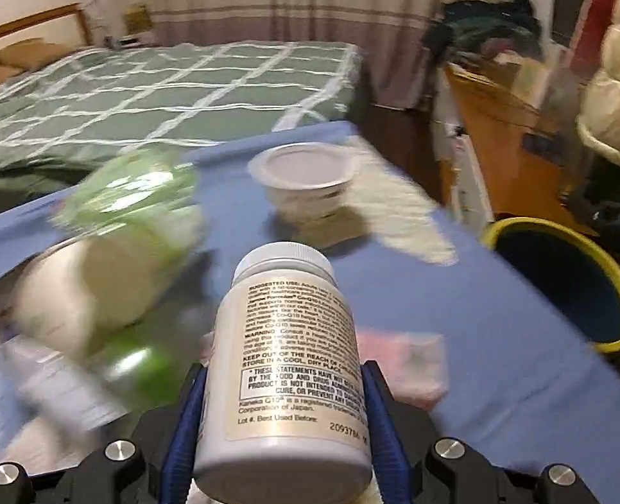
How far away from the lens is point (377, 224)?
374mm

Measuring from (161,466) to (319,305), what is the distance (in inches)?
2.54

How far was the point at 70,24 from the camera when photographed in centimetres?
216.3

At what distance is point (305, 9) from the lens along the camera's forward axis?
2592 millimetres

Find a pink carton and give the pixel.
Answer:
[404,363]

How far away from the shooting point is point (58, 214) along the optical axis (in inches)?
13.05

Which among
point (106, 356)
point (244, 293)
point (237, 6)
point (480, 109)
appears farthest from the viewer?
point (237, 6)

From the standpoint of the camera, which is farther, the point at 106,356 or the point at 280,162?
the point at 280,162

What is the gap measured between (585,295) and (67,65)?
99.12 inches

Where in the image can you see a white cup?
[305, 176]

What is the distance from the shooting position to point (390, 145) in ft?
8.00

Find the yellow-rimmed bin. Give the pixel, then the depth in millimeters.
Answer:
(595, 273), 447 millimeters

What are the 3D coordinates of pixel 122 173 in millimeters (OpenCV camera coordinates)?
(-185, -81, 356)

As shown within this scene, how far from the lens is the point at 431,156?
229.8 centimetres

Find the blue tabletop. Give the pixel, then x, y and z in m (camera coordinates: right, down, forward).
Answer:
(506, 370), at (0.141, 0.081, 0.247)

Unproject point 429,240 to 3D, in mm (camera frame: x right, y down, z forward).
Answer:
(112, -12, 359)

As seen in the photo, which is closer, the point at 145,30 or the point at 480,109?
the point at 480,109

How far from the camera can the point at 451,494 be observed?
59mm

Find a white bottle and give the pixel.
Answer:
[289,370]

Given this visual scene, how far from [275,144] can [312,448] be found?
1.413ft

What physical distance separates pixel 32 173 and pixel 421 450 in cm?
120.4

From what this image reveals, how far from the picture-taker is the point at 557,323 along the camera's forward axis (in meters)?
0.28
